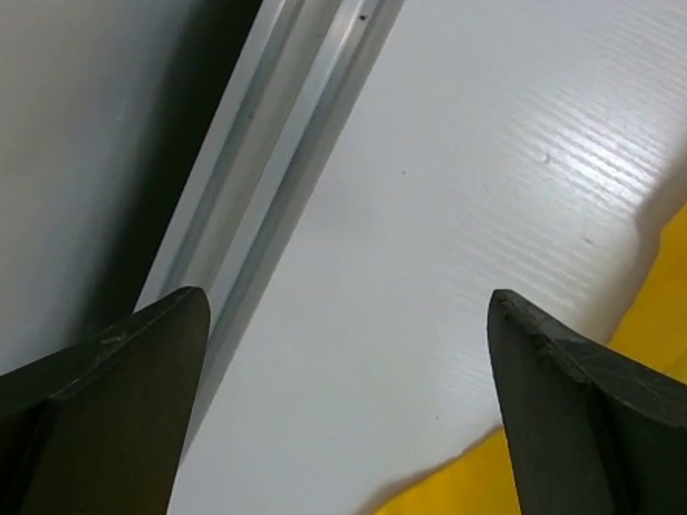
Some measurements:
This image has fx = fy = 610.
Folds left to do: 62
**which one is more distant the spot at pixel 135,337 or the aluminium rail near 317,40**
The aluminium rail near 317,40.

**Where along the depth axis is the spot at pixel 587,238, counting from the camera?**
About 27.4 centimeters.

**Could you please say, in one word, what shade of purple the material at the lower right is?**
Yellow.

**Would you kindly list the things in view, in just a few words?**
Gripper fingers, white surface, metal rail, yellow material.

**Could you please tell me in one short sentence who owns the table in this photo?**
I'm sorry, but the photo can't show who owns it.

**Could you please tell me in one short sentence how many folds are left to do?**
There are 62 folds left to do.

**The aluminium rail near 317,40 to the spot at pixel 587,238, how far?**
About 15.4 centimeters.

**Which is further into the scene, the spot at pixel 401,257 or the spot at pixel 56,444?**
The spot at pixel 401,257.

